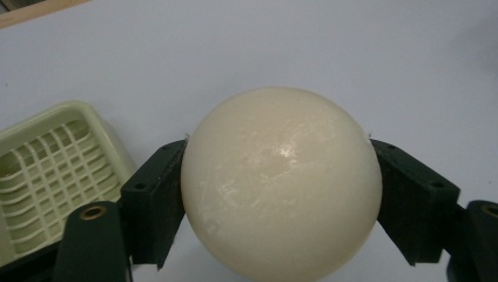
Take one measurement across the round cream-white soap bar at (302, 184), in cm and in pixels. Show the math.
True size: about 6.1 cm
Edges: (181, 184), (381, 184)
Apparent size = 381 - 181 = 200 px
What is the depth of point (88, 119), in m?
0.18
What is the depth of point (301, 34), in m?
0.27
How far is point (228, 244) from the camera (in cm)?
6.9
